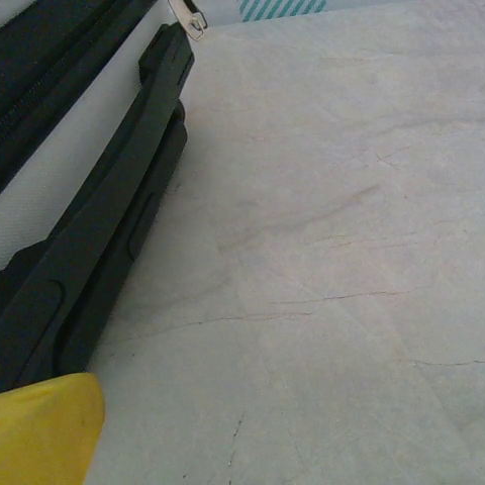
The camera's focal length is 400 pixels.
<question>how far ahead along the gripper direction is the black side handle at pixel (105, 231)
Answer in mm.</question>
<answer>Approx. 71 millimeters.</answer>
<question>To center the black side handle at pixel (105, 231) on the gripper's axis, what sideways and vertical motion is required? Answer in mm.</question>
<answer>It needs 74 millimeters to the left and 9 millimeters up.</answer>
